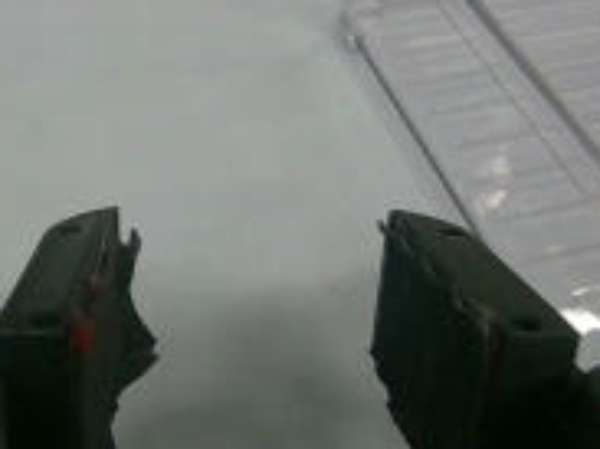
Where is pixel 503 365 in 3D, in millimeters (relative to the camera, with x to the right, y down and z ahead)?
(20, 14, 76)

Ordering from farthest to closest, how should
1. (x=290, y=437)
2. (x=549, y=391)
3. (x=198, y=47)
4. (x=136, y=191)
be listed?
(x=198, y=47)
(x=136, y=191)
(x=290, y=437)
(x=549, y=391)

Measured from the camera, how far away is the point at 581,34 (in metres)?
0.199

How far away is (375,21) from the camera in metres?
0.192

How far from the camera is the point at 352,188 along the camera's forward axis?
0.514 ft

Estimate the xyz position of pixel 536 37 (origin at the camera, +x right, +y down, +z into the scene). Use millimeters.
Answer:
(60, -48, 197)

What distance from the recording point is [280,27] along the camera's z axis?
0.613ft

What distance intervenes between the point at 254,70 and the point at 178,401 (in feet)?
0.289

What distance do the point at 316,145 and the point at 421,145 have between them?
24 millimetres

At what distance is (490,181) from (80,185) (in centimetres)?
8.9

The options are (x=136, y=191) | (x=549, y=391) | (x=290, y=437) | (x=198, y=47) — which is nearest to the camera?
(x=549, y=391)

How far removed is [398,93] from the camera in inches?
6.94

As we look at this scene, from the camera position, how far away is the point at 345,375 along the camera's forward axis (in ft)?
0.424

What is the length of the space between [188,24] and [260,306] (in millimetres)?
86

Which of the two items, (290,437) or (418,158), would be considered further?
(418,158)

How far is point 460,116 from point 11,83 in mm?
106

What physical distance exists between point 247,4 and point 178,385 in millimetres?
110

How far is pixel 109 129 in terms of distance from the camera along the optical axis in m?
0.158

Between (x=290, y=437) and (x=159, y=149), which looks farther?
(x=159, y=149)

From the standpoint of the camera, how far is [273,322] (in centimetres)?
13.3

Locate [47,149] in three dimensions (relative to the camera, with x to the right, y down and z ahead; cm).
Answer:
(-5.6, -1.7, 15.2)

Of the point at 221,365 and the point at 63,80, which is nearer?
the point at 221,365

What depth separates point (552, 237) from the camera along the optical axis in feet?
0.512
